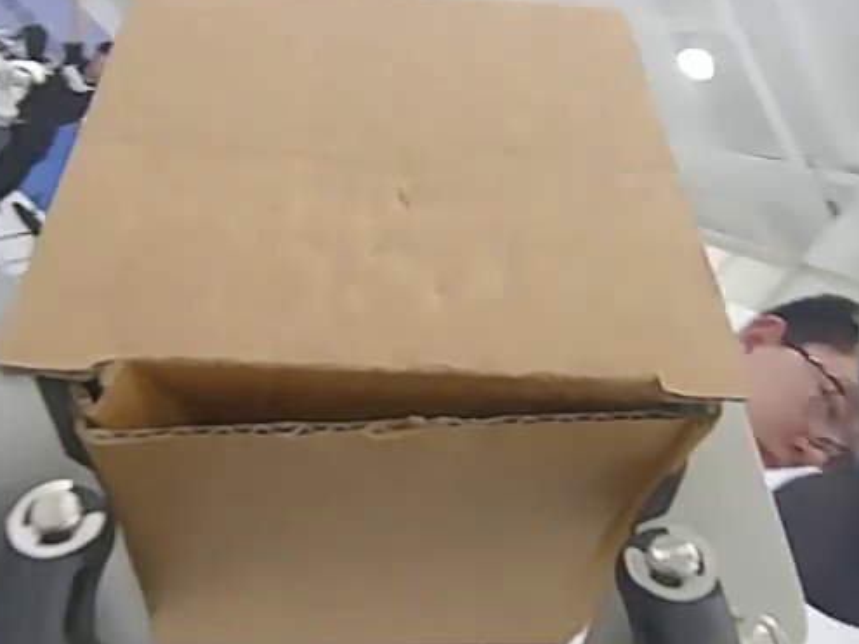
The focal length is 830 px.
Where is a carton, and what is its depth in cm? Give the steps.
Position in the image: (361, 238)
Endpoints: (9, 316), (727, 316)
Size in the image = 727 - 9 = 718 px
Real size ≈ 8.4 cm
Depth = focal length × real size / size in the image = 830 × 8.4 / 718 = 9.7 cm
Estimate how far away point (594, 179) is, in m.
0.111
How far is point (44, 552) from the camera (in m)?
0.082
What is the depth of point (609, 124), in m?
0.117
